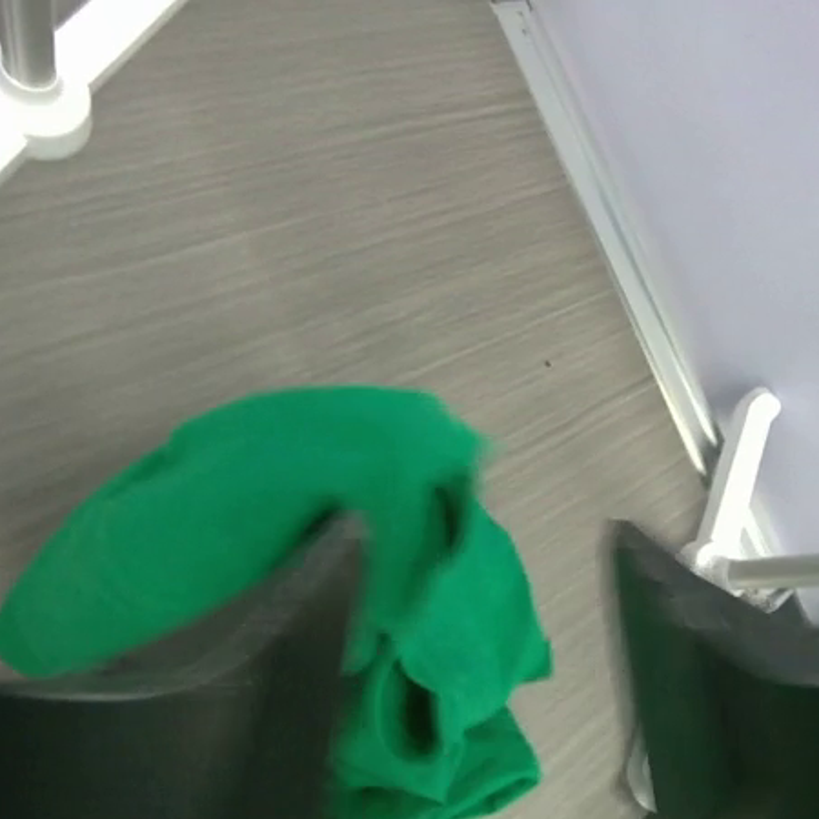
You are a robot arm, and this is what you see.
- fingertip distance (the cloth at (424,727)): 11.4 in.
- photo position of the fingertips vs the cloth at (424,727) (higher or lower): Higher.
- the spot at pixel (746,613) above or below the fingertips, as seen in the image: Below.
